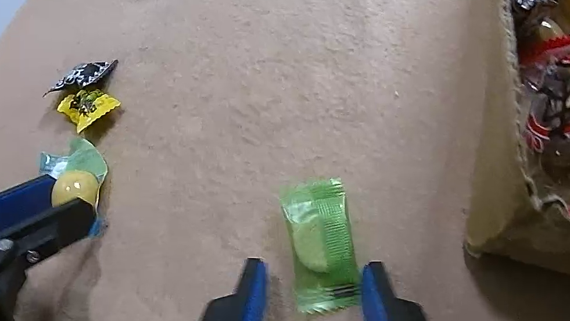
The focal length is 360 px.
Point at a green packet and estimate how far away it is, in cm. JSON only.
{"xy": [315, 207], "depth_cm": 11.9}
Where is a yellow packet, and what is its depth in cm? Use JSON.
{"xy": [82, 107], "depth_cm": 15.1}
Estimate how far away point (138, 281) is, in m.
0.12
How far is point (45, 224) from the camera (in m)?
0.11
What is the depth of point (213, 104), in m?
0.14
